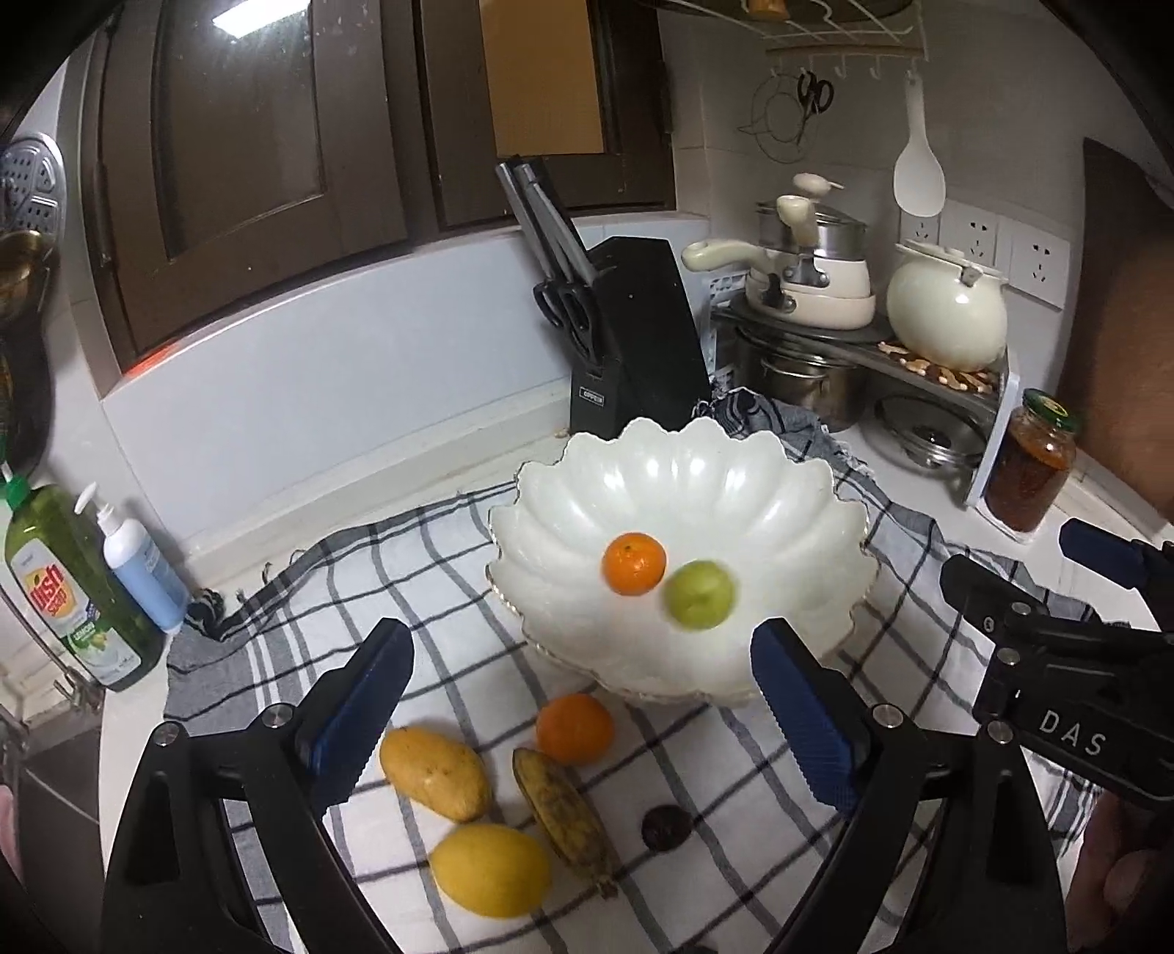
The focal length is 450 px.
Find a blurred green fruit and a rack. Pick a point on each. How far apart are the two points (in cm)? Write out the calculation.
Blurred green fruit: at (699, 595), depth ≈ 29.8 cm
Rack: at (863, 351), depth ≈ 41.4 cm
Difference in the image plane ≈ 32.8 cm
Depth difference = 41.4 - 29.8 = 11.6 cm
Distance = √(difference in the image plane² + depth difference²) = √(32.8² + 11.6²) = 34.8 cm
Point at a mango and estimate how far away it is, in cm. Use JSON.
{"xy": [435, 773], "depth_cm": 21.5}
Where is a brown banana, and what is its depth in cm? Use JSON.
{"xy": [563, 809], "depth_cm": 20.2}
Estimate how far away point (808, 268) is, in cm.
42.4
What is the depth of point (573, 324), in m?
0.42
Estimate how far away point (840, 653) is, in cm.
28.3
